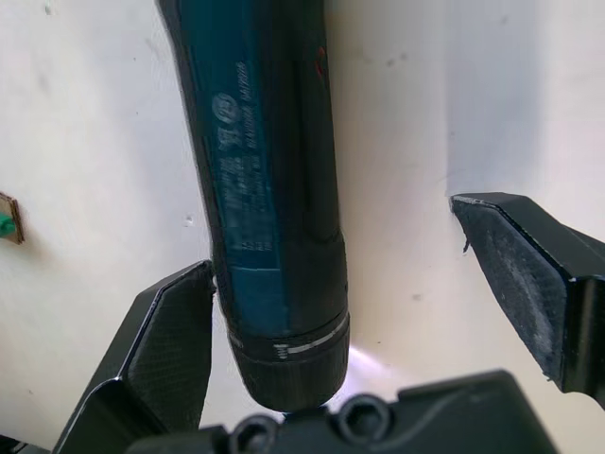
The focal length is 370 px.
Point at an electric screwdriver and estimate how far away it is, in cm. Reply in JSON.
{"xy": [250, 56], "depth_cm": 7.2}
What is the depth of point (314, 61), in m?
0.08
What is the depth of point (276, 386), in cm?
10.2
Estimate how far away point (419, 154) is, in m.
0.10
